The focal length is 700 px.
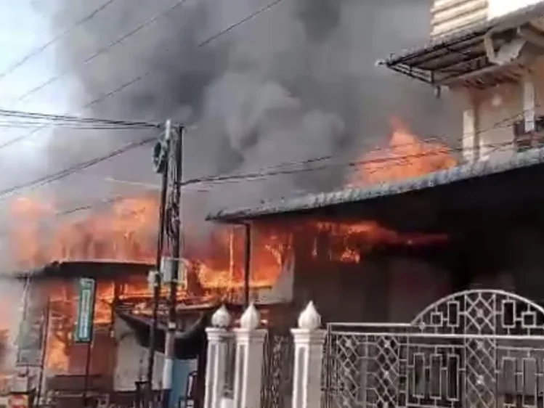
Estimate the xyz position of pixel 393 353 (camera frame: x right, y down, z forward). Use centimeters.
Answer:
(93, 116, 541)

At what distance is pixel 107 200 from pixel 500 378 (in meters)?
19.4

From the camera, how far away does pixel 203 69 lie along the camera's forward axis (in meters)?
23.9

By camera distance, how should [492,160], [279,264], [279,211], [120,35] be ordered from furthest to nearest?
[120,35] > [279,264] > [279,211] > [492,160]

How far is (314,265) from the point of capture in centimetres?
1168

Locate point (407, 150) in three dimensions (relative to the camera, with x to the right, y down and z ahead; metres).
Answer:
(2.91, -1.15, 15.13)

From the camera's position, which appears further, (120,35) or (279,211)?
(120,35)

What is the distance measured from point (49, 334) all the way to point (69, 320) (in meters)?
0.59

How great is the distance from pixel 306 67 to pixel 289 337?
14939mm

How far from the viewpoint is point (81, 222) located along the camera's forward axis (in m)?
23.5

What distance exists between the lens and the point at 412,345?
529 centimetres

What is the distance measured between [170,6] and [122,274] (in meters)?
11.2

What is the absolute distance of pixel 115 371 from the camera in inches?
667

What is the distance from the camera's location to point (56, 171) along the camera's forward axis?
2511 cm

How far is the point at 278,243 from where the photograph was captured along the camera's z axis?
12835mm

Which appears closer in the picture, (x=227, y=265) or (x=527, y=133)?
(x=527, y=133)

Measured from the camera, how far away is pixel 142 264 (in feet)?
52.0

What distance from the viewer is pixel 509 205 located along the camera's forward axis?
8.43 m

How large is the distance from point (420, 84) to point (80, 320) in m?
8.71

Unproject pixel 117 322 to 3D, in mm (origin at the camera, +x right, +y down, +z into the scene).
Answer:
(-3675, 2822, 16756)

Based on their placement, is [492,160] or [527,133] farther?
[527,133]

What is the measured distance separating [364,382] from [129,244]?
1693 centimetres

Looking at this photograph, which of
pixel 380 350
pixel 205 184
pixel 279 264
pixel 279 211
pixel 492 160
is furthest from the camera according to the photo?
pixel 205 184
